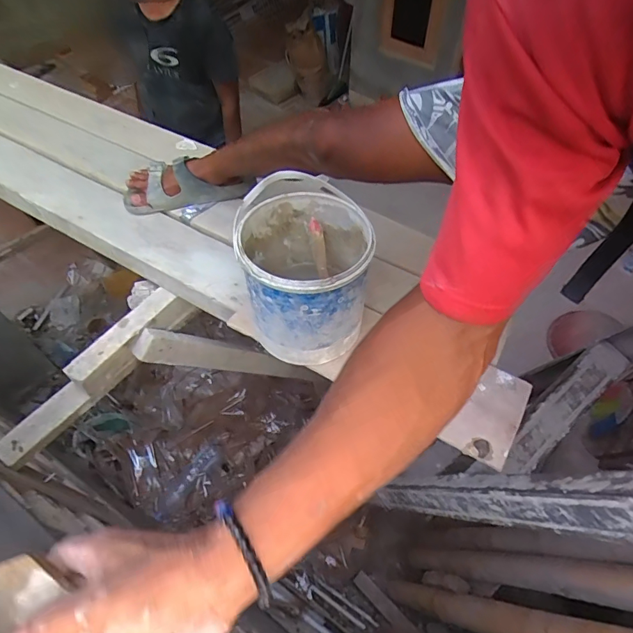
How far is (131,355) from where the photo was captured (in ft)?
2.652

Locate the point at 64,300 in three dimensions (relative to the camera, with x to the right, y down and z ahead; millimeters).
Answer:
(-1270, -79, 2237)

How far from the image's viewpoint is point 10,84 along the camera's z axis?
43.83 inches

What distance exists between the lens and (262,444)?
5.715 ft

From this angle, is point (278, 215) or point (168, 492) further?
point (168, 492)

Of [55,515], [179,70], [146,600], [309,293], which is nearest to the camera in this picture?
[146,600]

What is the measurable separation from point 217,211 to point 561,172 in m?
0.731

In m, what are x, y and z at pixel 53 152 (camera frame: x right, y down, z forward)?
(-0.566, -0.353, 0.954)

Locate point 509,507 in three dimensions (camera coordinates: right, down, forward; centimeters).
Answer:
(28.4, 28.1, 65.0)

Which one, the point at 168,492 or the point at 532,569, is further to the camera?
the point at 168,492

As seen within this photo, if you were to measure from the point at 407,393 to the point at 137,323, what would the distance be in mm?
620

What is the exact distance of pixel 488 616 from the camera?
102.8 centimetres

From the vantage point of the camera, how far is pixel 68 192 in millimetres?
864

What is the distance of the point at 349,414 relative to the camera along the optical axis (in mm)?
299

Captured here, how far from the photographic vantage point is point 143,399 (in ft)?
6.424

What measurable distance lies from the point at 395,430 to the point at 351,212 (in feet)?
1.226

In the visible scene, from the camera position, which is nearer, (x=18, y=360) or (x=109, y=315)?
(x=18, y=360)

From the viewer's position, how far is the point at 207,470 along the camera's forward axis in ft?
5.433

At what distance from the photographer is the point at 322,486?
11.13 inches

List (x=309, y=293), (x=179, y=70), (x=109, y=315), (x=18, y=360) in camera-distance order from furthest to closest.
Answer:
(x=109, y=315) → (x=18, y=360) → (x=179, y=70) → (x=309, y=293)

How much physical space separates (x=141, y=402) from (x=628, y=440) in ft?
6.613

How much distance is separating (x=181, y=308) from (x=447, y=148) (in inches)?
22.30

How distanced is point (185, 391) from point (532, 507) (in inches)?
56.38
